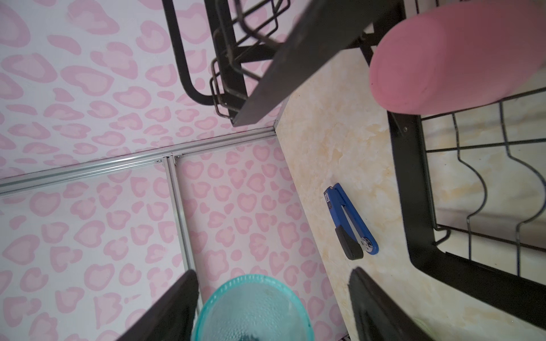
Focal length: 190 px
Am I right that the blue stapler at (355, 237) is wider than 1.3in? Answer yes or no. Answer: Yes
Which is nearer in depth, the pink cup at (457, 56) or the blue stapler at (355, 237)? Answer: The pink cup is nearer the lens.
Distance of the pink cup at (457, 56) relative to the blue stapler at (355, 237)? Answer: About 13.0in.
